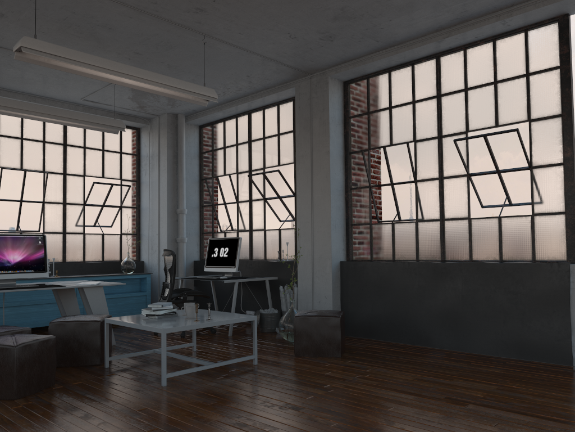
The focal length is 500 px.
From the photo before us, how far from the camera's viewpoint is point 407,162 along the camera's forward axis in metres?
5.60

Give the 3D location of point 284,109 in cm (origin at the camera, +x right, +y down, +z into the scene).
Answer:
(-4, -170, 707)

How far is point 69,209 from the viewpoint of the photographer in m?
7.64

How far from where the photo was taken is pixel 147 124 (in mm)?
8306

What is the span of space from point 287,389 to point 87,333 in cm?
204

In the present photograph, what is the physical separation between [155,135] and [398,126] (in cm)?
422

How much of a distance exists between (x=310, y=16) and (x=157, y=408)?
145 inches

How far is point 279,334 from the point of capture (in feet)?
20.3

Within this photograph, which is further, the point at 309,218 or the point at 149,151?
the point at 149,151

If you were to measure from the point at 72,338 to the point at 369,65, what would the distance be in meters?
4.28

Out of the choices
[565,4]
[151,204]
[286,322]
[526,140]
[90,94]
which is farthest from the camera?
[526,140]

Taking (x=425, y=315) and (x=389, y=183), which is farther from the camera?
(x=389, y=183)

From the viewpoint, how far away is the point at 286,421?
3.03m

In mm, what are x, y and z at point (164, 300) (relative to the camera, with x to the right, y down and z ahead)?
(-1537, 885, 6237)

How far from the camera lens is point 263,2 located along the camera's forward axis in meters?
4.46

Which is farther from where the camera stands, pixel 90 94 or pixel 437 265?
pixel 90 94

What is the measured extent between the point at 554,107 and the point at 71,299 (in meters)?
5.68

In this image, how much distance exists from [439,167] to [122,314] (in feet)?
16.3

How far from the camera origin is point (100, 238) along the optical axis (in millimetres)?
7979

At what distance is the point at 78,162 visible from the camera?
7.76 m

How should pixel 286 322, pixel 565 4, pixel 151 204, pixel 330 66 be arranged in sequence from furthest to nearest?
1. pixel 151 204
2. pixel 330 66
3. pixel 286 322
4. pixel 565 4

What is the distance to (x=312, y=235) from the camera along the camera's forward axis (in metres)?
6.22

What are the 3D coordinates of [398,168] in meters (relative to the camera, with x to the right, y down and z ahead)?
(1.27, -0.70, 5.70)
